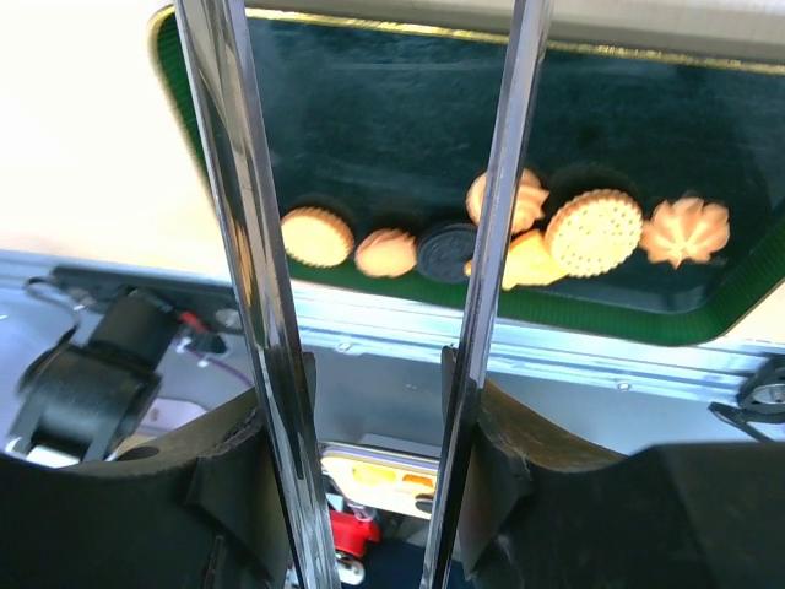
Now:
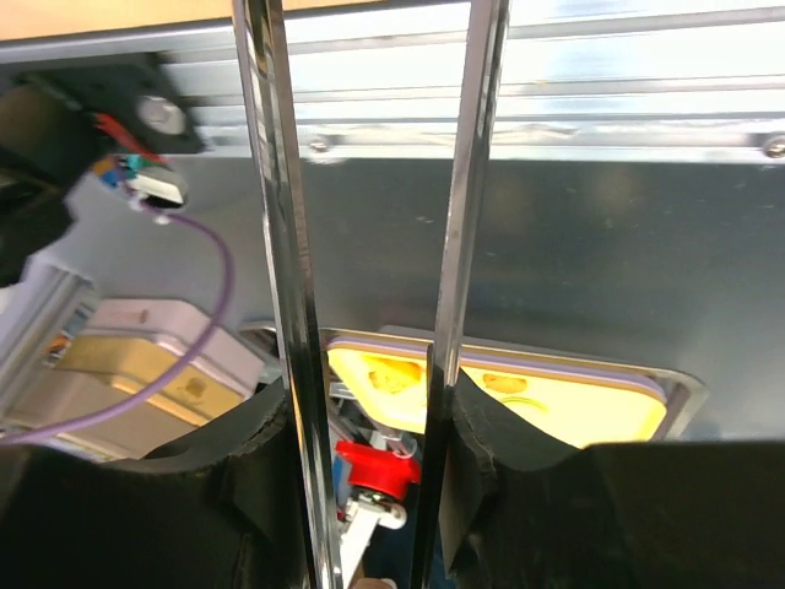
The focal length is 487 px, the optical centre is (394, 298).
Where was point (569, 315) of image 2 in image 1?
hidden
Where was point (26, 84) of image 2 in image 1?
[133, 291]
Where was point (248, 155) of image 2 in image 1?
hidden
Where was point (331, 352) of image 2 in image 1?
[325, 458]
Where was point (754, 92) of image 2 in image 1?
[612, 363]
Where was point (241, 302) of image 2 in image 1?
hidden
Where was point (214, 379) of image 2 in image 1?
hidden
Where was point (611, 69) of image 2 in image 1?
[535, 343]
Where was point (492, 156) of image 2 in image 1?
hidden
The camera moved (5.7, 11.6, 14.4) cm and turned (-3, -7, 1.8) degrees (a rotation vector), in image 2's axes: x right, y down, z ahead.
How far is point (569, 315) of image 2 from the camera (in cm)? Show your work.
In image 1: hidden, so can't triangulate
Depth by eye ≈ 39.6 cm
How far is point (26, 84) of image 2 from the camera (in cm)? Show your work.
In image 1: (133, 291)
Lens distortion: small
Without the rotation = (133, 291) rotated by (3, 7, -1.8) degrees = (204, 273)
Shift in y = 273 − 84 = 189 px
Pixels from centre = 273 − 298 = -25 px
Depth = (focal length × move down − pixels from centre × move ahead) ÷ shift = (487 × 11.6 − (-25) × 14.4) ÷ 189 = (5649.2 − (-360)) ÷ 189 = 6009.2 ÷ 189 = 31.8 cm
